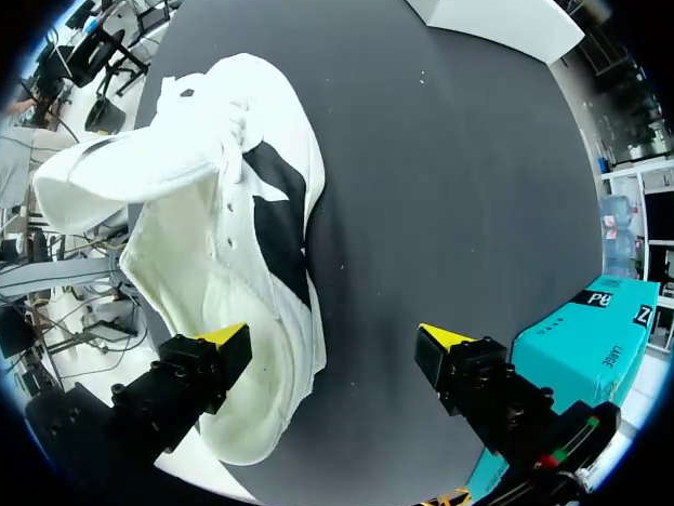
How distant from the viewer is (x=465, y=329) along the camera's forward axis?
0.189 metres

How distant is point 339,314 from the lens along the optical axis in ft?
0.612

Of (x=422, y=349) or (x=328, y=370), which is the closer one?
(x=422, y=349)

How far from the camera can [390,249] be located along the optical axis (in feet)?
0.605

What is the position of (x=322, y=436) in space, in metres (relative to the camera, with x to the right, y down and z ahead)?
(-0.015, 0.204, 0.194)

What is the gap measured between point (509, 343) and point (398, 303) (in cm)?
15.7

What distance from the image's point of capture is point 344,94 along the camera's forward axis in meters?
0.177

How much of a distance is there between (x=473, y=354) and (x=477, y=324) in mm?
155

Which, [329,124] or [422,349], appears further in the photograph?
[329,124]

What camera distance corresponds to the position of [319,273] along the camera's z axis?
0.606ft

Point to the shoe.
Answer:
(225, 209)

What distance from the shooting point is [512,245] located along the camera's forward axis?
0.610 ft

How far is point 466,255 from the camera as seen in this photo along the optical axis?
0.609ft

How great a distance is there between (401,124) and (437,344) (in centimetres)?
18.2

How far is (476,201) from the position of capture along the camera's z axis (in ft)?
0.601

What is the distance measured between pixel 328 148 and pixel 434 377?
18.0 centimetres

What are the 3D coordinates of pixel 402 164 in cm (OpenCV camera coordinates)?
(5.7, -7.6, 18.1)
